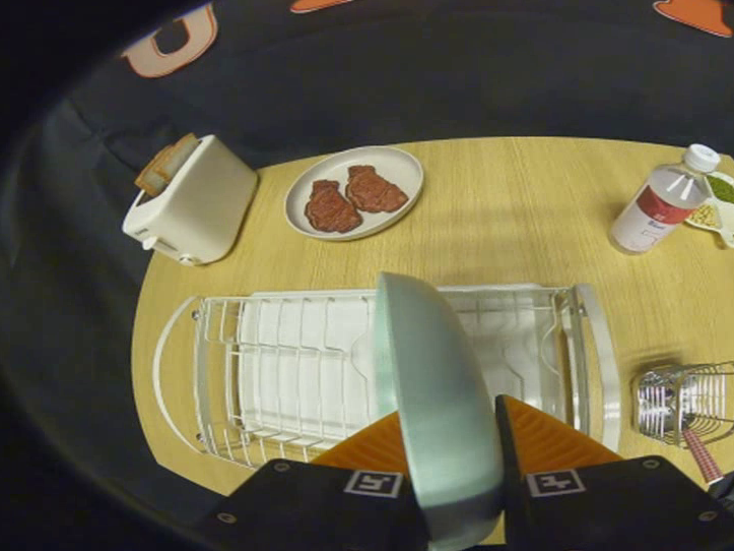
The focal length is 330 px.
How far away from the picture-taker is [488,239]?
1.199 feet

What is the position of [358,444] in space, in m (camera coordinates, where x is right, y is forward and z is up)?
(-0.006, 0.100, -0.065)

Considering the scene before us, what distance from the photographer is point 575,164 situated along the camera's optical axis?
0.367 meters

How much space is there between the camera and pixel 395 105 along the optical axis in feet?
1.684

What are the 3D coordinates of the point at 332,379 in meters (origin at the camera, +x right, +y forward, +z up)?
(-0.044, 0.356, -0.131)

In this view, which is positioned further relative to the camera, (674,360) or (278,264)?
(278,264)

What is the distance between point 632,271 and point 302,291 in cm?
40.4

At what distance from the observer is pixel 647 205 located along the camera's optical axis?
21.8 centimetres

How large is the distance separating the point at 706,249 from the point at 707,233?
32 mm

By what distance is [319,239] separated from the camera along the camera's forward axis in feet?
1.419

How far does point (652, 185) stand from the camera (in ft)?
0.669

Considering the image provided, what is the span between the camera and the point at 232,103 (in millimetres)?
554

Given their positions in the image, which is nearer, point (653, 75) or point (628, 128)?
point (653, 75)

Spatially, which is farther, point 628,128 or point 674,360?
point 628,128

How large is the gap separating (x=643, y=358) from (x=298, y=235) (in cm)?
47.1

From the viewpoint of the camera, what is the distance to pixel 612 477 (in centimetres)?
5.1

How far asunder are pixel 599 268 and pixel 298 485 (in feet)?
1.201

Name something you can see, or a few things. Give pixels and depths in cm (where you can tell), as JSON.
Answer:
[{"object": "wooden table", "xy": [510, 212], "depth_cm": 37.0}, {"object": "small chrome wire basket", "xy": [689, 402]}, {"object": "small divided dish", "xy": [729, 206], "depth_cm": 23.7}, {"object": "pale grey-green plate", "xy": [434, 407]}, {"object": "red label", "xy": [659, 206], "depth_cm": 20.3}, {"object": "white wire dish rack", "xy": [276, 366]}]
